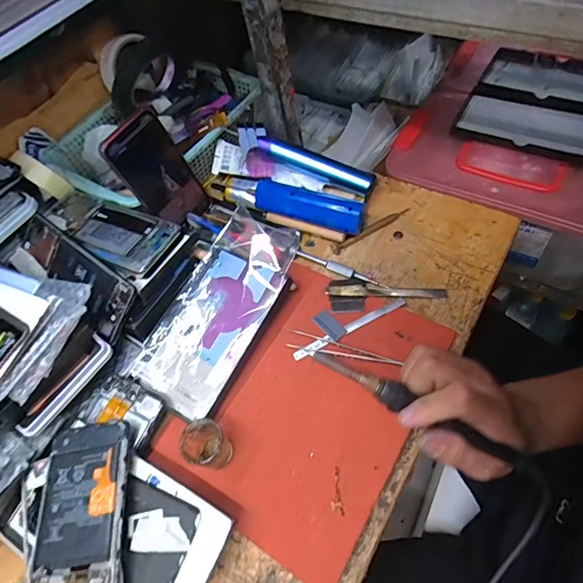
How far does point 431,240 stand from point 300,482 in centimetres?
28.8

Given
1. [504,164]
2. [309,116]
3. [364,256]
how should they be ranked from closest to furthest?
[364,256] < [504,164] < [309,116]

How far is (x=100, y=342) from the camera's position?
0.42 meters

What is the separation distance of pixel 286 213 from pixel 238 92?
226 mm

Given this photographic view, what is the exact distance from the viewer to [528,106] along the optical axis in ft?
1.90

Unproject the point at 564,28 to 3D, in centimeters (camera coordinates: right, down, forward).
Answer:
(20.2, -19.4, 30.9)

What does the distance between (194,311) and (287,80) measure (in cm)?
28.3

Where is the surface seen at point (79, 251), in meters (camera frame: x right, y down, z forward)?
(-0.216, -0.041, 0.448)

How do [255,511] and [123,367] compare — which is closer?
[255,511]

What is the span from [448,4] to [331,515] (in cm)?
42.5

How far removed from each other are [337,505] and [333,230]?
27.3cm

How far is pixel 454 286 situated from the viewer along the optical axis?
0.45 m

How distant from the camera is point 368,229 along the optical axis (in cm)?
51.0

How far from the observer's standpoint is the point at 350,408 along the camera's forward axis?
40.1 centimetres

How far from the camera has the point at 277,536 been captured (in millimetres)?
360

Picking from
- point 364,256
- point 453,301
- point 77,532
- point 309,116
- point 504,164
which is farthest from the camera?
point 309,116

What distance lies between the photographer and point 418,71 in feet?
2.32

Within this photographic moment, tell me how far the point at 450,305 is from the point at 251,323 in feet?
0.67

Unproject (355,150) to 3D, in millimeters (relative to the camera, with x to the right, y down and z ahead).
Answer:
(100, -222, 671)

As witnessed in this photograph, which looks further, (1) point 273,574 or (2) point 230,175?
(2) point 230,175

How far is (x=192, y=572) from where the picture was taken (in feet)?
1.11

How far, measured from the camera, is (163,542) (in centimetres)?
35.5
